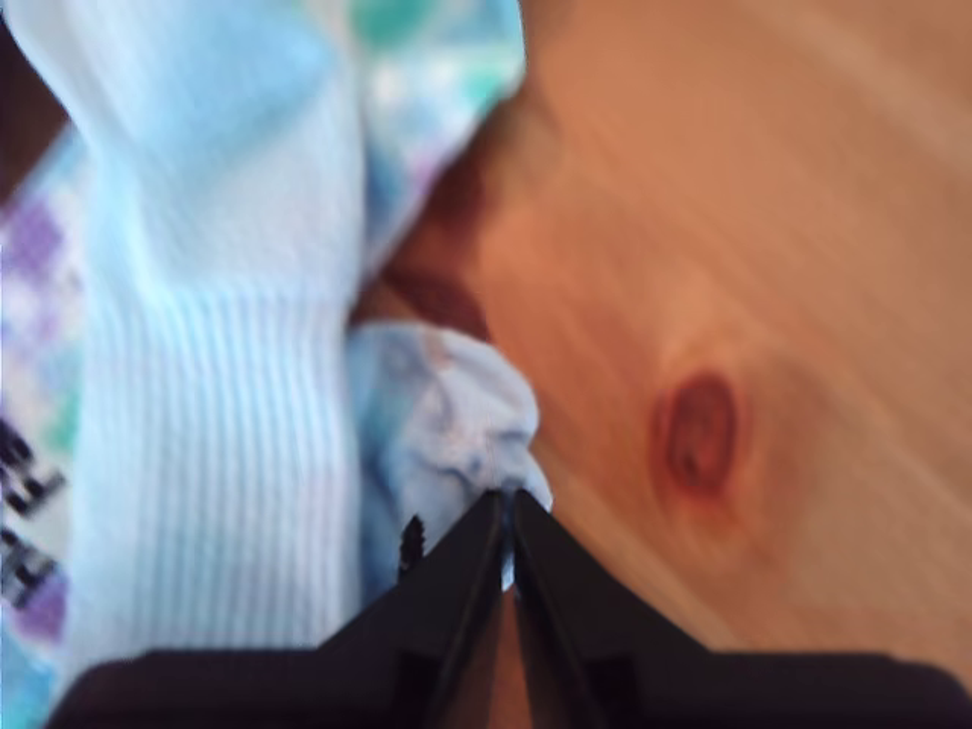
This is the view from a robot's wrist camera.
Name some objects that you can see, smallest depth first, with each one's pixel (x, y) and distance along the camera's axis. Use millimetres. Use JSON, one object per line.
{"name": "light blue sock", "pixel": [216, 491], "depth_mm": 126}
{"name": "tie-dye fabric", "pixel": [429, 70], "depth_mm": 137}

